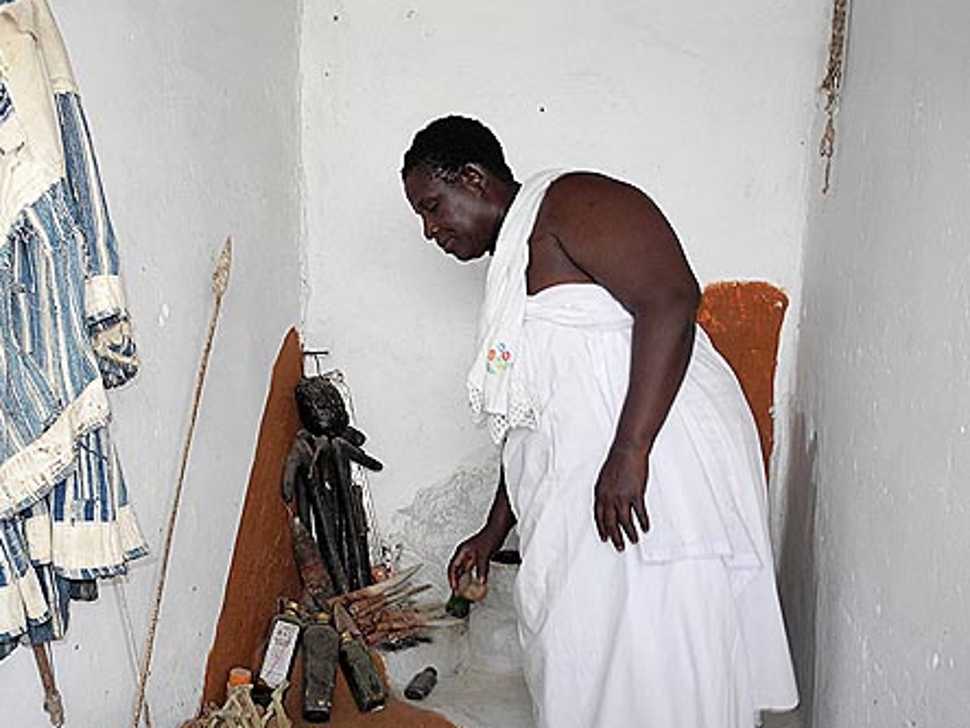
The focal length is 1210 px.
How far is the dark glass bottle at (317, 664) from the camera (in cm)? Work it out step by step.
Edge pixels: (319, 618), (319, 723)
Real size ≈ 22.7 cm
Apparent size = 723 - 618 = 105 px
Distance = focal length * real size / apparent size = 1210 * 22.7 / 105 = 261.6 cm
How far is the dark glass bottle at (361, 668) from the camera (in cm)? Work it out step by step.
Edge pixels: (348, 634), (377, 708)
Real size ≈ 17.7 cm
Apparent size = sqrt((377 - 348)^2 + (708 - 634)^2) = 79 px
Distance = focal length * real size / apparent size = 1210 * 17.7 / 79 = 271.1 cm
